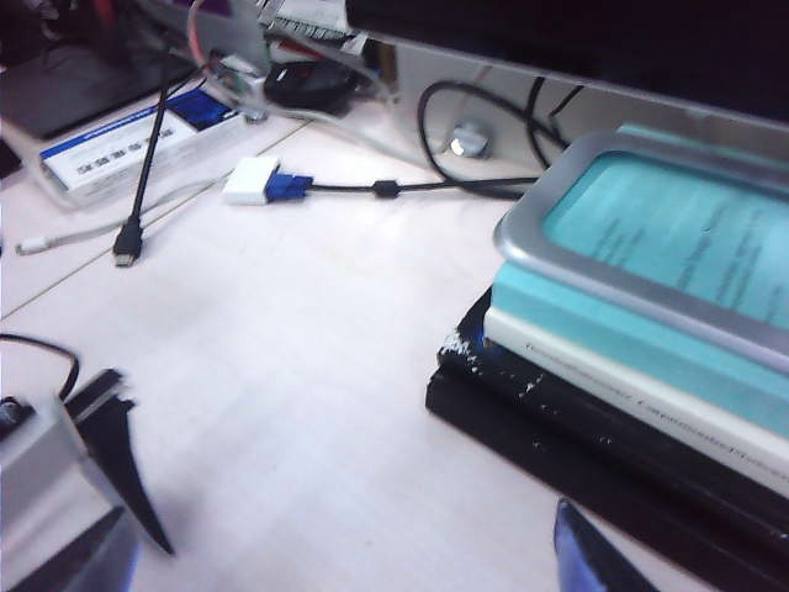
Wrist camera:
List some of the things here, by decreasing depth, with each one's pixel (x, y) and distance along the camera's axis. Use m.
- black monitor: [73, 69]; 0.736 m
- black USB cable: [127, 248]; 0.471 m
- black monitor: [729, 57]; 0.229 m

